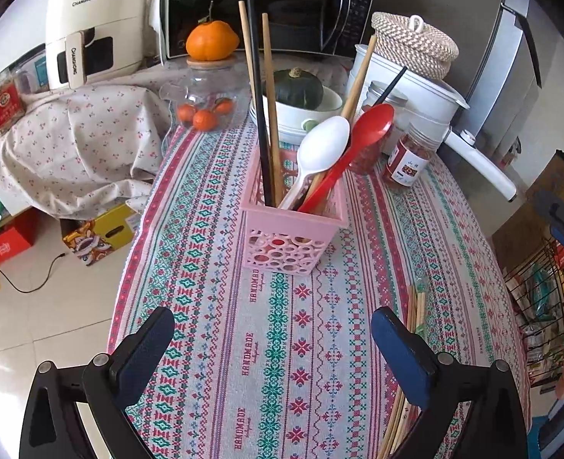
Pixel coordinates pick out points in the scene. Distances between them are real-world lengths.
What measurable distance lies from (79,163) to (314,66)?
23.56 inches

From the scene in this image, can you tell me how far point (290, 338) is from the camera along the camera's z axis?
202mm

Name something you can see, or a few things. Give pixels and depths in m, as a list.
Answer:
- patterned tablecloth (220, 289): 0.221 m
- white spoon (322, 151): 0.169 m
- pink basket (293, 232): 0.180 m
- green squash (299, 88): 0.320 m
- red spoon (358, 143): 0.172 m

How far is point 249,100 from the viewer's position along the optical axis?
1.251ft

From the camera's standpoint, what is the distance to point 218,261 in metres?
0.24

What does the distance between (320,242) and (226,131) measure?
28.8 centimetres

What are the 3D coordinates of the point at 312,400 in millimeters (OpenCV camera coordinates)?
(28, 150, 168)

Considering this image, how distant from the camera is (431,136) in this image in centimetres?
26.5

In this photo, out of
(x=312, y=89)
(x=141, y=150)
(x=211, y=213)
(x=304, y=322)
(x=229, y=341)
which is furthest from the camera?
(x=141, y=150)

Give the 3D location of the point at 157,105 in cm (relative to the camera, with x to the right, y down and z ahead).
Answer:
(-24.9, -25.5, 38.2)

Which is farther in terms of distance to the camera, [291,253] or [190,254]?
[190,254]

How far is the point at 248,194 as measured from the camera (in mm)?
164

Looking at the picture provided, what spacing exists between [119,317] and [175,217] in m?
0.13

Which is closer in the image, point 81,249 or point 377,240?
point 377,240

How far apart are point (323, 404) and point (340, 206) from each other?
17.3 centimetres

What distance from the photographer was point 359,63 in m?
0.33

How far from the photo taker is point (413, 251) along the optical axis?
0.29 m

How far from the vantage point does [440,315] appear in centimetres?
23.2
